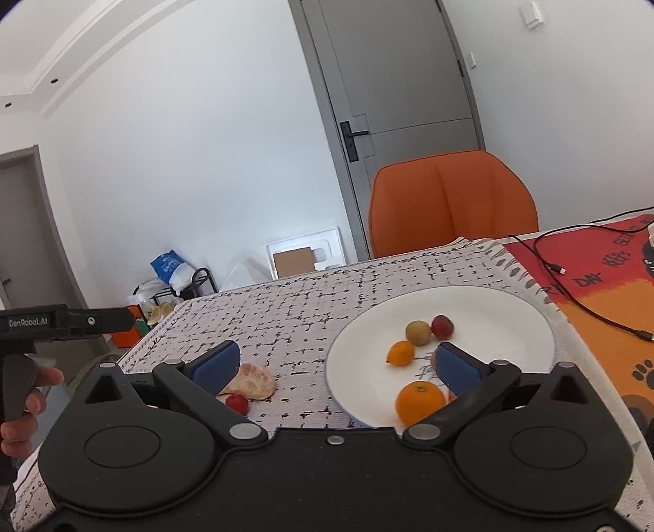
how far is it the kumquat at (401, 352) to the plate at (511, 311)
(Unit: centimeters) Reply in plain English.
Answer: Straight-line distance, the kumquat at (401, 352) to the plate at (511, 311): 12.0 cm.
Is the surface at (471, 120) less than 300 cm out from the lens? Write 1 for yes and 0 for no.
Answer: 1
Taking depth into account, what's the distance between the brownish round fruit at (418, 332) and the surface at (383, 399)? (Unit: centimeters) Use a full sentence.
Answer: The direct distance between the brownish round fruit at (418, 332) and the surface at (383, 399) works out to 8.1 cm.
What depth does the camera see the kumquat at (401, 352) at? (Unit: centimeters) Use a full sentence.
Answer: The kumquat at (401, 352) is at a depth of 27.6 cm.
